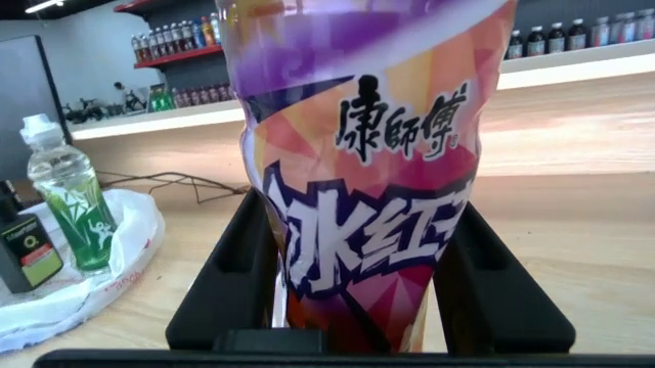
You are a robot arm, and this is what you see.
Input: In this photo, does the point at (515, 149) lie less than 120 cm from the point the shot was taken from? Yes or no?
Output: Yes.
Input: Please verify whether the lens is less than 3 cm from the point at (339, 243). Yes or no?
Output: No.
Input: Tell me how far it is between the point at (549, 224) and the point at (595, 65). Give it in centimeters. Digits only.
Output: 17.7
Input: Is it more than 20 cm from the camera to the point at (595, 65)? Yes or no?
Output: Yes.
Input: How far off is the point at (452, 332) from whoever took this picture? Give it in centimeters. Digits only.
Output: 8.5
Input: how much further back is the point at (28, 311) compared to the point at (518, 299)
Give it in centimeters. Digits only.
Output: 28.7
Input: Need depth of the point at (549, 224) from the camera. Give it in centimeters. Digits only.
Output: 38.6
